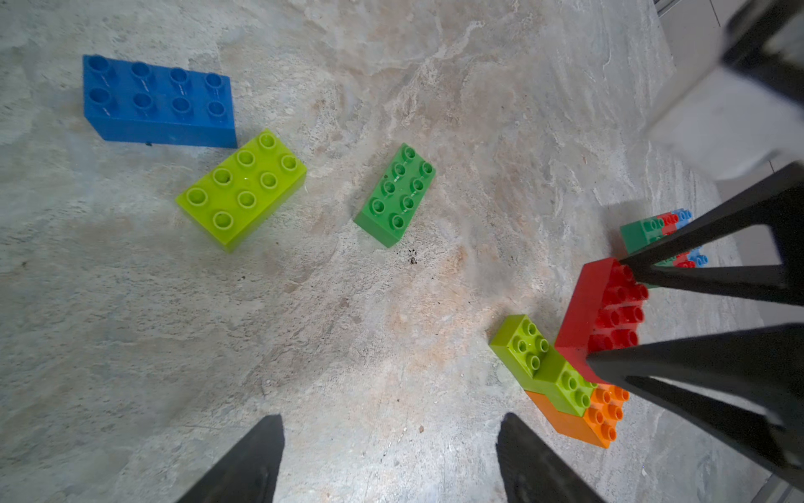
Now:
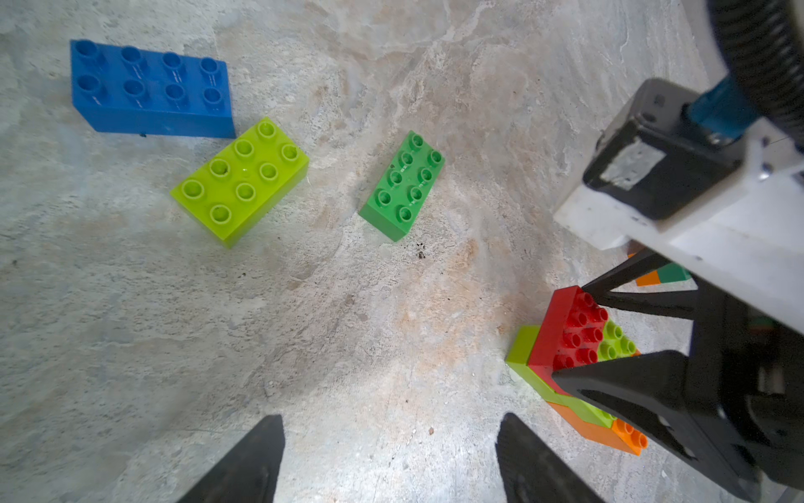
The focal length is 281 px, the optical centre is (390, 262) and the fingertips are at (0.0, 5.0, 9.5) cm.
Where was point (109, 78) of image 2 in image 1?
[119, 91]
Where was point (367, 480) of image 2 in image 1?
[359, 476]
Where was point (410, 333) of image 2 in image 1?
[401, 335]
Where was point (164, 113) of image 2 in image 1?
[170, 124]
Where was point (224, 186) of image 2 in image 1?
[226, 194]
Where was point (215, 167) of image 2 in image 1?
[218, 175]
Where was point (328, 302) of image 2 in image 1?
[324, 305]
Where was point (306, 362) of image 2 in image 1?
[302, 362]
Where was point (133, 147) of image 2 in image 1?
[139, 156]
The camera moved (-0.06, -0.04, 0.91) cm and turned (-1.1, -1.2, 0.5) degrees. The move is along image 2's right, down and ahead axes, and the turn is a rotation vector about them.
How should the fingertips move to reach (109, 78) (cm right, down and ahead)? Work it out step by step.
In image 1: (119, 91)
Lens distortion: small
Corrected for the turn = (119, 91) rotated by (1.1, 1.2, -0.5) degrees = (126, 89)
Disparity in x = 126 - 109 = 17 px
Pixels from centre = 126 - 390 = -264 px
Depth = (focal length × move right - pixels from centre × move ahead) / disparity = (281 × (-0.06) - (-264) × 0.91) / 17 = (-16.86 - (-240.24)) / 17 = 223.38 / 17 = 13.1 cm
Right of the camera ≈ -13.1 cm
Down from the camera ≈ -8.1 cm
Offset = (right, down, depth) - fingertips = (-13.1, -8.1, 13.1) - (0.0, 5.0, 9.5) = (-13.1, -13.1, 3.6) cm
Between the fingers? no
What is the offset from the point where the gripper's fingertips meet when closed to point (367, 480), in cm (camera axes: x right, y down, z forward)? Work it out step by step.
In image 1: (359, 476)
Lens distortion: small
Corrected for the turn = (359, 476) rotated by (1.1, 1.2, -0.5) degrees = (367, 467)
Disparity in y = 467 - 480 = -13 px
Pixels from centre = 467 - 262 = 205 px
Depth = (focal length × move down - pixels from centre × move ahead) / disparity = (281 × (-0.04) - 205 × 0.91) / (-13) = (-11.24 - 186.55) / (-13) = -197.79 / (-13) = 15.2 cm
Right of the camera ≈ -1.2 cm
Down from the camera ≈ 11.0 cm
Offset = (right, down, depth) - fingertips = (-1.2, 11.0, 15.2) - (0.0, 5.0, 9.5) = (-1.2, 6.0, 5.7) cm
Between the fingers? no
